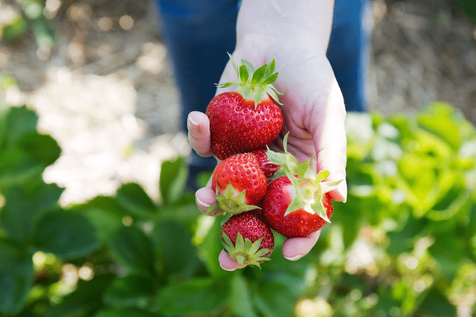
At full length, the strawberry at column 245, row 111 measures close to 2.4in.
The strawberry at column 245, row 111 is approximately 1.6in in width.
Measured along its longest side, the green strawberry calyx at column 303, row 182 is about 1.9in.
